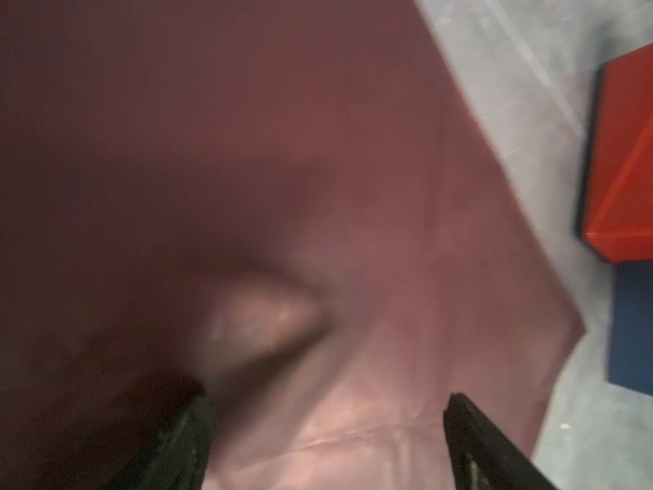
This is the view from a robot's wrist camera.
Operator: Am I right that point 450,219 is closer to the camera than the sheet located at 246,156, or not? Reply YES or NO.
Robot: NO
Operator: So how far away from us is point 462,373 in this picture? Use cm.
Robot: It's 16.7 centimeters away.
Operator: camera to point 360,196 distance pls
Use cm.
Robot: I'd estimate 13.8 centimeters.
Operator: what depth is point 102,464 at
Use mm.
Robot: Close to 93 millimeters.
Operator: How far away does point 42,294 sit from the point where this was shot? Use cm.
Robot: About 8.8 centimeters from the camera.
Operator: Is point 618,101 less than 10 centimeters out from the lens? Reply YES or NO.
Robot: NO
